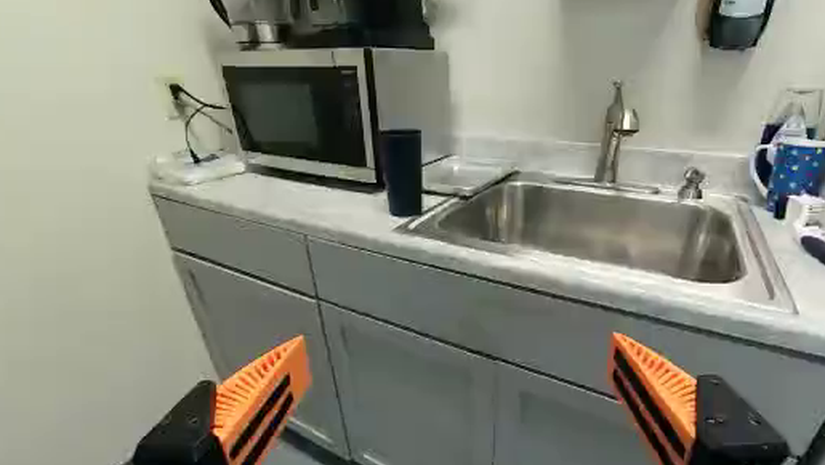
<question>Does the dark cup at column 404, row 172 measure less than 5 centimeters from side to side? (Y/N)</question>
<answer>N</answer>
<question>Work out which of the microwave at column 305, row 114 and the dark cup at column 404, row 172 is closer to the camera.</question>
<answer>The dark cup is closer.</answer>
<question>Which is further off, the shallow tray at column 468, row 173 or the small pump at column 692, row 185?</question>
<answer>The shallow tray, it's more distant.</answer>
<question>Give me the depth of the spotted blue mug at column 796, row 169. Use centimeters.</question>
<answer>Roughly 69.5 centimeters from the viewpoint.</answer>
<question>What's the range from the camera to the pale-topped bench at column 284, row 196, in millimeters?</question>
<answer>The depth is 876 millimeters.</answer>
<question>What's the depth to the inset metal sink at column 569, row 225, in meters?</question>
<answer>Looks like 0.941 meters.</answer>
